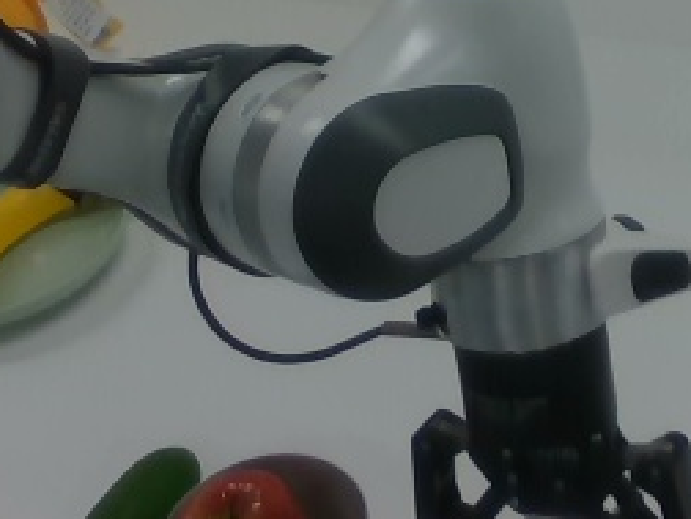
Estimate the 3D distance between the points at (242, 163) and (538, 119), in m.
0.13
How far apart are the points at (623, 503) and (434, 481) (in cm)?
9.6
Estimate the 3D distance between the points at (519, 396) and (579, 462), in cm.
5.5
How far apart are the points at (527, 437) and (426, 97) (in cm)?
18.8
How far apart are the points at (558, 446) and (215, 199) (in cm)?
20.4
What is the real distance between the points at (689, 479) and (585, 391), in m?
0.07
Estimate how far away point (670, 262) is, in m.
0.78
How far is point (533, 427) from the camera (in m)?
0.77
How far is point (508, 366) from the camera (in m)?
0.77
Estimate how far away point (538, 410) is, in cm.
77.1
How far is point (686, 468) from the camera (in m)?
0.79
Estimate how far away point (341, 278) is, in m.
0.68
